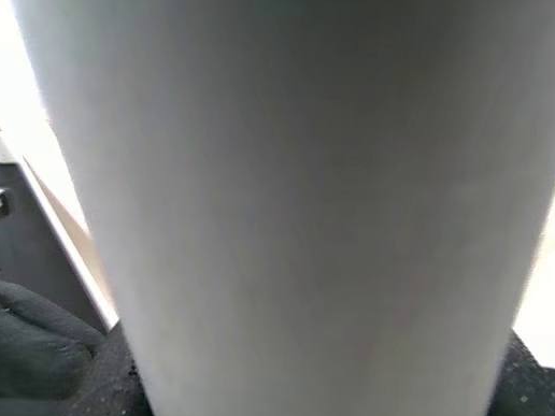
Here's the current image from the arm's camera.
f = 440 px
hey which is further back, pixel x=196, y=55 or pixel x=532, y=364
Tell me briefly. Of pixel x=196, y=55 and pixel x=532, y=364, the one sitting further away is pixel x=532, y=364.
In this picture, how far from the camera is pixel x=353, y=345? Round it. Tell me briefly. Pixel x=353, y=345 appears at a camera distance of 0.05 m.
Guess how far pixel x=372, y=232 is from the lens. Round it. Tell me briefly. The estimated depth of pixel x=372, y=232 from the camera is 0.04 m.
